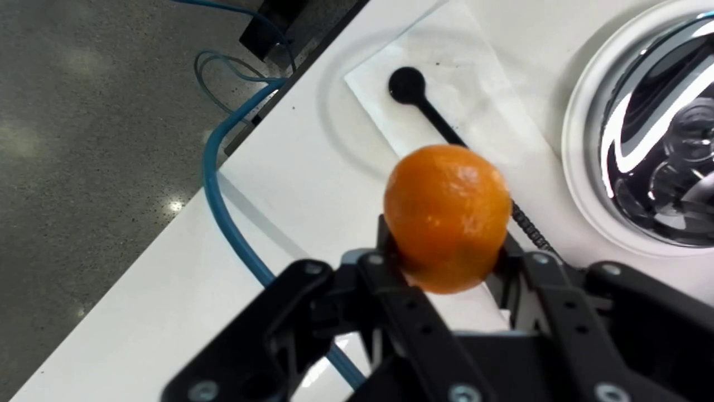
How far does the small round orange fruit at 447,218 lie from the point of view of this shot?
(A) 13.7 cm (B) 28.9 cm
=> (A) 13.7 cm
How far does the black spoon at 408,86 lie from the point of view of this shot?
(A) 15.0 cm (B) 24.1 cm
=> (B) 24.1 cm
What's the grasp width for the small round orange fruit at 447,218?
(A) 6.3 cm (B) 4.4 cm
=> (B) 4.4 cm
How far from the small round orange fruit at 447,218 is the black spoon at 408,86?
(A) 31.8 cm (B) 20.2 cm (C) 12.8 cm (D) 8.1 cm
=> (C) 12.8 cm
